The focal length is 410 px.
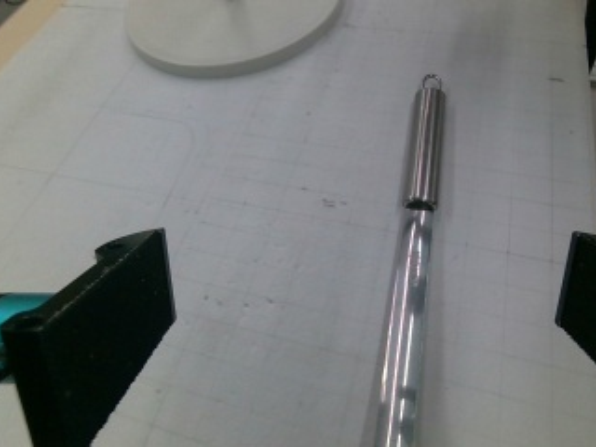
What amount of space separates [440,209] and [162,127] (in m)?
0.220

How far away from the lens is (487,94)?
293 mm

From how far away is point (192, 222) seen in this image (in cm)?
27.4

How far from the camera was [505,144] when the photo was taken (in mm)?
268

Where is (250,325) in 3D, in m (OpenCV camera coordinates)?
(-0.027, 0.058, 0.232)

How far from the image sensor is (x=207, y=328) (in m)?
0.235

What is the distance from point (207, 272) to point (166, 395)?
0.072m

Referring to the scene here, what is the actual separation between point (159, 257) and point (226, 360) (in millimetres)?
152

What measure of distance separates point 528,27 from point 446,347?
28.2cm

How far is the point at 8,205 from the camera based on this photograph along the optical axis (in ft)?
1.007

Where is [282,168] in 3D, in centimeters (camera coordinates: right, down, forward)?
(-1.1, -3.9, 28.6)

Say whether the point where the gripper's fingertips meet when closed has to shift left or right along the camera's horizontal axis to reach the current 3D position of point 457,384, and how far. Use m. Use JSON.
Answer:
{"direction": "right", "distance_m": 0.063}

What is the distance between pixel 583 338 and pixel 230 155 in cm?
25.4

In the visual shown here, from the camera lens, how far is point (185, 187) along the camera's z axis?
0.290 meters

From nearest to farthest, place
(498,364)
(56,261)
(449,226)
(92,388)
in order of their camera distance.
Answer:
(92,388)
(498,364)
(449,226)
(56,261)

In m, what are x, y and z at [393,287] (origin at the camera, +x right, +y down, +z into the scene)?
(0.055, 0.037, 0.229)

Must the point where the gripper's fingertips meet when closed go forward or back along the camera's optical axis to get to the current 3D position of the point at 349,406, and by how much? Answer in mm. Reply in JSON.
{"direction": "forward", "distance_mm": 89}

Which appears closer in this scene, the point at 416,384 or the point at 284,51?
the point at 416,384

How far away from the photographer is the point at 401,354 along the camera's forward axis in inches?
8.27

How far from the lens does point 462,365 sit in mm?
202

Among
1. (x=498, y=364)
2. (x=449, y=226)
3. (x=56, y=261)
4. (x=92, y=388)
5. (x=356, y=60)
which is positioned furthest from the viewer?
(x=356, y=60)

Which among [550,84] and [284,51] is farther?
[284,51]

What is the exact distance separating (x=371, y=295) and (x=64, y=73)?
0.345 metres

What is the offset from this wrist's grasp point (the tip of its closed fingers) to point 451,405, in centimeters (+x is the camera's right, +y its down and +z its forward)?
(5.9, 8.2, 8.2)

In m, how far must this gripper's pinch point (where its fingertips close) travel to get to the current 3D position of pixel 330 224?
0.145

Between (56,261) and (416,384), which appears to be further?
(56,261)

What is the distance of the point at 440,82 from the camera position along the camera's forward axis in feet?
0.999
